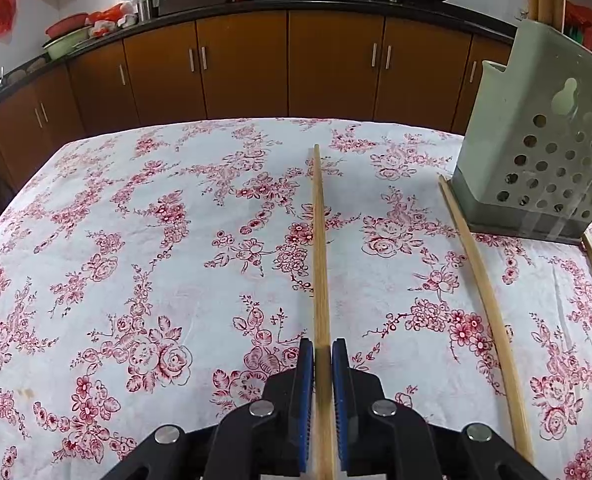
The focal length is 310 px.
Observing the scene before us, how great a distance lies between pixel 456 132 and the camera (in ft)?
4.045

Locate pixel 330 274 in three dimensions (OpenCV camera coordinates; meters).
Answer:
(0.017, 0.018, 0.155)

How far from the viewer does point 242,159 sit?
0.232 metres

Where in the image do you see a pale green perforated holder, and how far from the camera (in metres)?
(557,149), 0.125 metres

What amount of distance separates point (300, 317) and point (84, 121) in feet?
5.857

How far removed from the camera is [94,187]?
22.6cm

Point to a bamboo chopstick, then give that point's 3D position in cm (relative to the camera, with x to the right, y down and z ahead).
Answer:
(318, 248), at (1.2, 0.4, 16.2)

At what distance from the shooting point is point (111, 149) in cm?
27.5

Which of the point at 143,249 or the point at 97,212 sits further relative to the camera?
the point at 97,212

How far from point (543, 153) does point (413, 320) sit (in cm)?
12.7

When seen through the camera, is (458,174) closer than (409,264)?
No

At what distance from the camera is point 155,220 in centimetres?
18.9

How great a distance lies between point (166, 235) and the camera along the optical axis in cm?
17.9

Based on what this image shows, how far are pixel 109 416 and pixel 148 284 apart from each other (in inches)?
2.90

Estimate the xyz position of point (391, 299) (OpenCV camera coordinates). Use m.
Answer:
(0.047, 0.029, 0.143)

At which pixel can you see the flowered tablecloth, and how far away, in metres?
(123,257), 0.167 metres

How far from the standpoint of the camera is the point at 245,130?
0.268m

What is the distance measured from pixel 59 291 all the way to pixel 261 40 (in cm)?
122.8

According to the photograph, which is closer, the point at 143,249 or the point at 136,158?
the point at 143,249

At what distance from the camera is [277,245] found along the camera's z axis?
0.557 ft
